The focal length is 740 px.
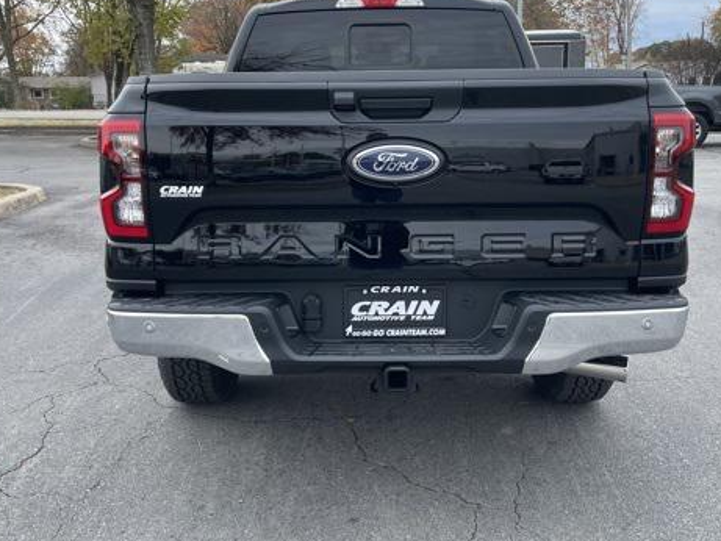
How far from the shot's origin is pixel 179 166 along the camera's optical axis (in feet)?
8.82

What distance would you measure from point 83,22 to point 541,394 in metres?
42.7

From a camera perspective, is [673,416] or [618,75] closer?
[618,75]

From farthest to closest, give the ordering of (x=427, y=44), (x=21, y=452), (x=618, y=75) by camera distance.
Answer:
(x=427, y=44), (x=21, y=452), (x=618, y=75)

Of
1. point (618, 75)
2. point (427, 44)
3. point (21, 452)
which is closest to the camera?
point (618, 75)

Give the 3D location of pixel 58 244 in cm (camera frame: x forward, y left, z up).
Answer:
(763, 314, 27)

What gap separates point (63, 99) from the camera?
54292mm

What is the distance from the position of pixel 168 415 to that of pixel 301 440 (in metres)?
0.75

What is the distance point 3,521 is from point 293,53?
2843 millimetres

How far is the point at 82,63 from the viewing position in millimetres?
74521

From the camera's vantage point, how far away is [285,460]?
3327 mm

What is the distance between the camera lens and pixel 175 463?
3295 mm

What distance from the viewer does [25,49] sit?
58833 millimetres

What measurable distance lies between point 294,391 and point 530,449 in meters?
1.33

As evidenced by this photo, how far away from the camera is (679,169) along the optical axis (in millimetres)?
2724

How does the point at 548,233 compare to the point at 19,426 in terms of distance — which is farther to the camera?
the point at 19,426

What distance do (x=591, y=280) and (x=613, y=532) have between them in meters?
0.95

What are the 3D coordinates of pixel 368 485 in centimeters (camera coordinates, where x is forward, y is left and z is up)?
(312, -3, -90)

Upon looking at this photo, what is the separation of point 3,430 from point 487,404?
7.97ft

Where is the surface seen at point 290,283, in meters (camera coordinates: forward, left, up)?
(2.81, 0.27, -0.05)

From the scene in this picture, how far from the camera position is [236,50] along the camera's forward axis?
14.1 ft

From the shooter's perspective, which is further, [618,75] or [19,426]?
[19,426]

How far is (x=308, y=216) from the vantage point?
2.76 meters
